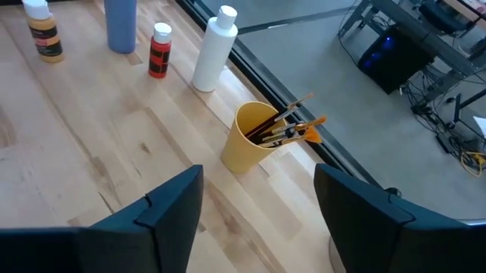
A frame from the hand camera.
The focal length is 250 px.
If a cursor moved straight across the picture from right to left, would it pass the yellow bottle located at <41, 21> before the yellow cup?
No.
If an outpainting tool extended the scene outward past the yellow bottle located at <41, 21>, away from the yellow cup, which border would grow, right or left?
Left.
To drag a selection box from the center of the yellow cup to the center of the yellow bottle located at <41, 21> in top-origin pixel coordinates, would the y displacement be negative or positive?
Negative.
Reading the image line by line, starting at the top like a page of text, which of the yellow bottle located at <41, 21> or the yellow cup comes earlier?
The yellow bottle.
